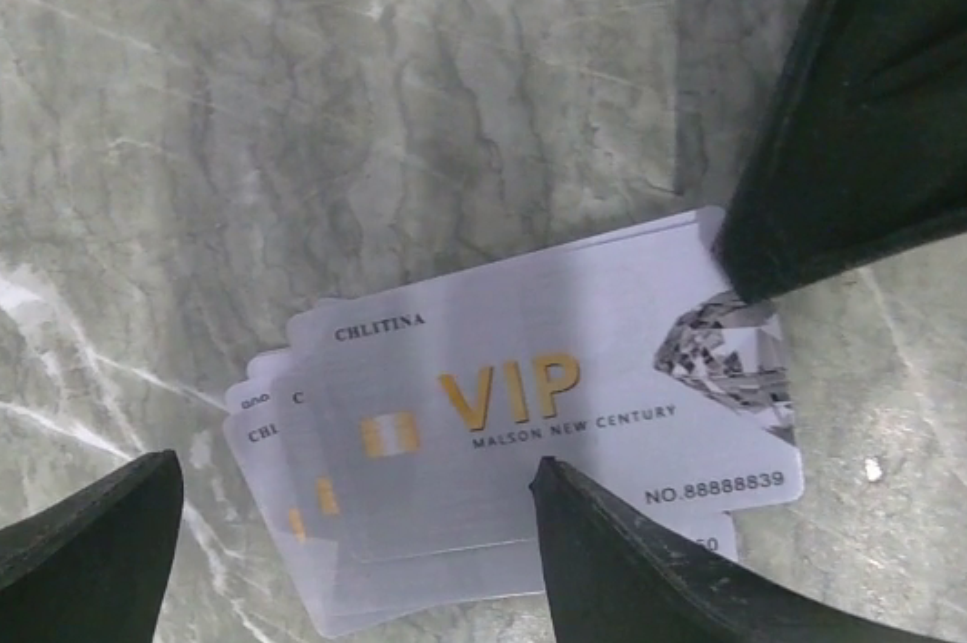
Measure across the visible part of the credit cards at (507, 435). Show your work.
True size ≈ 10.9 cm
Opposite edges: (255, 498), (786, 367)
Apparent size = sqrt((786 - 255)^2 + (498 - 367)^2) = 547 px
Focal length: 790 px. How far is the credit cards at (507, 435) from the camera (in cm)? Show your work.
Distance from the camera = focal length * true size / apparent size = 790 * 10.9 / 547 = 15.7 cm
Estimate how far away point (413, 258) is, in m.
0.158
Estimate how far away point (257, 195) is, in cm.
16.2
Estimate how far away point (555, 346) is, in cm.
15.1
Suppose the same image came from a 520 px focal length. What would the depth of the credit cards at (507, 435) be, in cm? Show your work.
Distance from the camera = focal length * true size / apparent size = 520 * 10.9 / 547 = 10.4 cm
